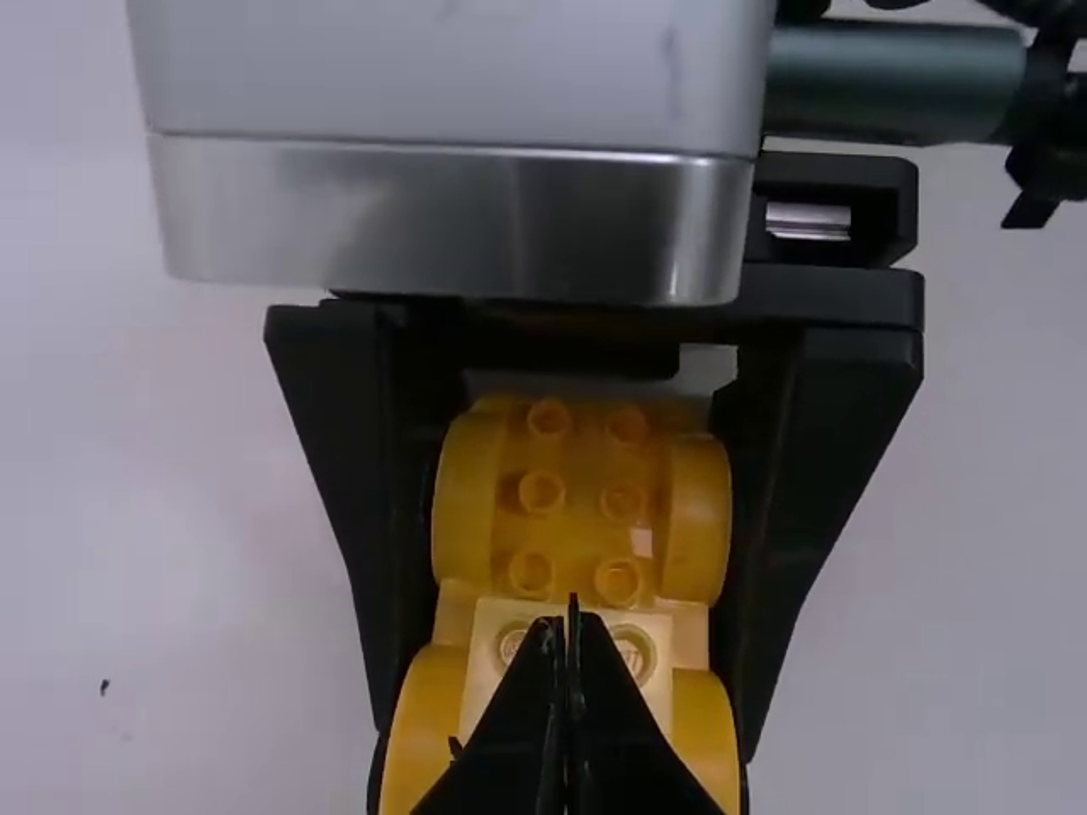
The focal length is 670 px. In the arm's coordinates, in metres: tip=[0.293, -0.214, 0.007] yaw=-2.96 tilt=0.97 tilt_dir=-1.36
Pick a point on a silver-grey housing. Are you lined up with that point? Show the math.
Silver-grey housing: at (461, 219)
Going straight down, the gripper lands at: (571, 694)
Offset right in the image ≈ -0.004 m
Offset up in the image ≈ 0.021 m
Image right, in the arm's axes = (cos(yaw), sin(yaw)) = (cos(-2.96), sin(-2.96)) = (-0.984, -0.181)
Image up, in the arm's axes = (-sin(yaw), cos(yaw)) = (0.181, -0.984)
Move = offset right × image right + offset up × image up = -0.004 × (-0.984, -0.181) + 0.021 × (0.181, -0.984) = (0.008, -0.020) m
Target = tip + move = (0.293, -0.214) + (0.008, -0.020) = (0.301, -0.234) m
Length of the move = √(0.008² + (-0.020)²) = 0.022 m
Lined up (within 0.02 m)? 0.022 ≥ 0.02, so no
